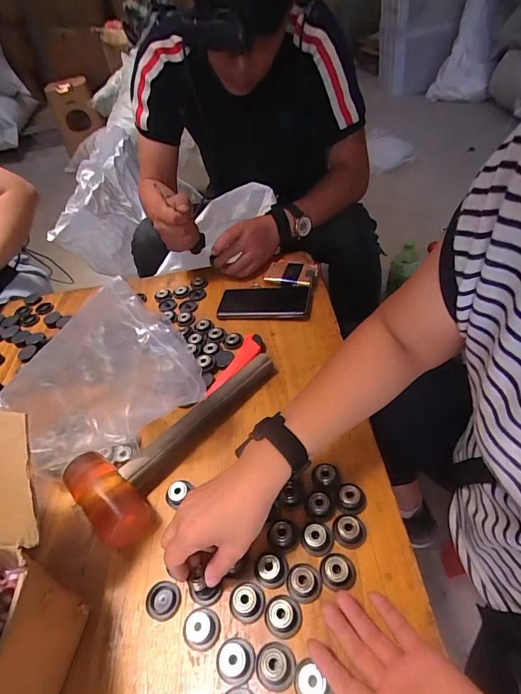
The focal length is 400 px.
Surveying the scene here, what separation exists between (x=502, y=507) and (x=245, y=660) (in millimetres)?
302

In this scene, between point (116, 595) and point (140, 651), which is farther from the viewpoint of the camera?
point (116, 595)

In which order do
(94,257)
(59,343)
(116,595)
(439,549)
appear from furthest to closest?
(94,257)
(439,549)
(59,343)
(116,595)

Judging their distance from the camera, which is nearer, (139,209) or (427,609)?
(427,609)

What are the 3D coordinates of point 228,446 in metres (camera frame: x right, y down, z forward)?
(-0.040, 0.127, 0.507)

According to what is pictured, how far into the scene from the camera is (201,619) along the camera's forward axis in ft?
1.198

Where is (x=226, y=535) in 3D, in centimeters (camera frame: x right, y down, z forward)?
(-3.0, 16.6, 35.0)

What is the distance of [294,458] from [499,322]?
0.660 feet

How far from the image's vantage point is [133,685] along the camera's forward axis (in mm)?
350

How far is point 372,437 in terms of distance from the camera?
45.8cm

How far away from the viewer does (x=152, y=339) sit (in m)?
0.440

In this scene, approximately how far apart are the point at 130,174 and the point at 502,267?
1172mm

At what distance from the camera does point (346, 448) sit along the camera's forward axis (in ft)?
1.503

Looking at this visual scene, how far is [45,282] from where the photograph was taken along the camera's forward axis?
118.7 centimetres

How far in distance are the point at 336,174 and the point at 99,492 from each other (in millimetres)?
780

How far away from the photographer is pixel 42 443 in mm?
537

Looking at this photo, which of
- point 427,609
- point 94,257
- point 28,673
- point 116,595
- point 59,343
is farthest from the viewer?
point 94,257

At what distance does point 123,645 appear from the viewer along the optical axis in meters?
0.373

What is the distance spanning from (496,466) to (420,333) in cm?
12.3

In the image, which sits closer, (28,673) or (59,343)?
(28,673)

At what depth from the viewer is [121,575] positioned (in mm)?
419

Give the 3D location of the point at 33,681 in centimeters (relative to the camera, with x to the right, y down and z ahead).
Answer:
(-17.9, 26.4, 31.2)

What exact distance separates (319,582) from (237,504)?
0.383 feet
